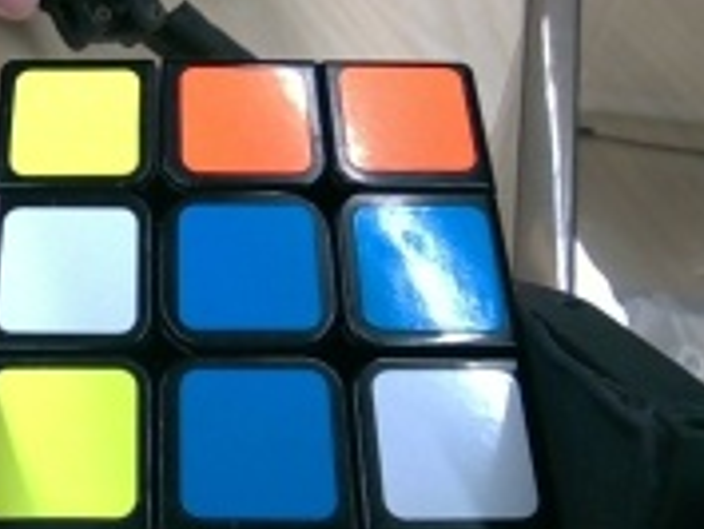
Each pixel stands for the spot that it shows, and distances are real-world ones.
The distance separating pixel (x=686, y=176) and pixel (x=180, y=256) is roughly 0.28 metres.
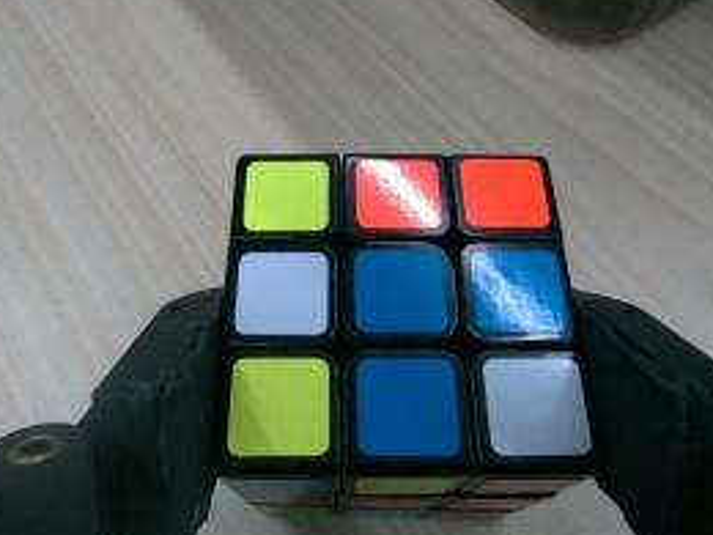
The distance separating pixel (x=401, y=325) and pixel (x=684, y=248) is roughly 0.12 metres.
